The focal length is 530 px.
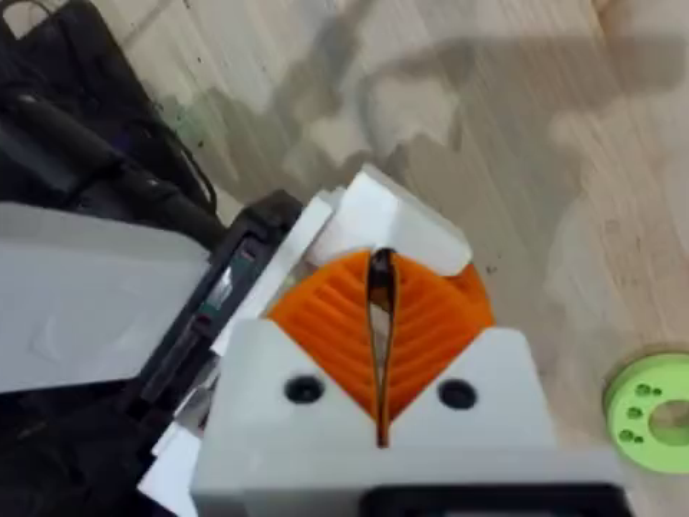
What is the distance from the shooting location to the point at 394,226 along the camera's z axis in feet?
0.64

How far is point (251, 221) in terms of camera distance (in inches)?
7.33

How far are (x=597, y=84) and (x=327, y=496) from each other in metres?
0.32

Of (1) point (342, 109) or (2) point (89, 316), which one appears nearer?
(2) point (89, 316)

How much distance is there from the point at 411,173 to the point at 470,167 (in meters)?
0.04

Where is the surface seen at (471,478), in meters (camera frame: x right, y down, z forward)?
(0.023, 0.039, 0.093)

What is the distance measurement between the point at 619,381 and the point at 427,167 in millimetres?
204

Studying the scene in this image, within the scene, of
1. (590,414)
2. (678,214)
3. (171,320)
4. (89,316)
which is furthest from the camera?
(590,414)

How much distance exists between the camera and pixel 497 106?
33.9 centimetres

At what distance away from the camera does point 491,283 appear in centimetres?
37.7

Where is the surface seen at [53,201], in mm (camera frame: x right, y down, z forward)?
(-108, -21, 199)

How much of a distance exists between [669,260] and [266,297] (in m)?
0.29

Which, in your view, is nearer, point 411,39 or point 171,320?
point 171,320

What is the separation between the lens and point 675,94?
12.30 inches

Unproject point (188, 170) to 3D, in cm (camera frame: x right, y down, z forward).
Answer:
(-11.4, -6.5, 39.1)

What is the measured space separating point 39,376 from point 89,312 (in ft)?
0.08

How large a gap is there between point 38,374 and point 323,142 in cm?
25.3

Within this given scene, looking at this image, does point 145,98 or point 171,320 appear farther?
point 145,98

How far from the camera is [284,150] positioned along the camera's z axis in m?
0.38

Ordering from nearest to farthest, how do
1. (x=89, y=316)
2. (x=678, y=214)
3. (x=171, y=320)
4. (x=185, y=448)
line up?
1. (x=89, y=316)
2. (x=171, y=320)
3. (x=185, y=448)
4. (x=678, y=214)

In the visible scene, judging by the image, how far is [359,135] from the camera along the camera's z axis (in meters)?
0.37

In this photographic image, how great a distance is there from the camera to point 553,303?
0.37 metres

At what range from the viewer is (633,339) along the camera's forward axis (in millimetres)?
366
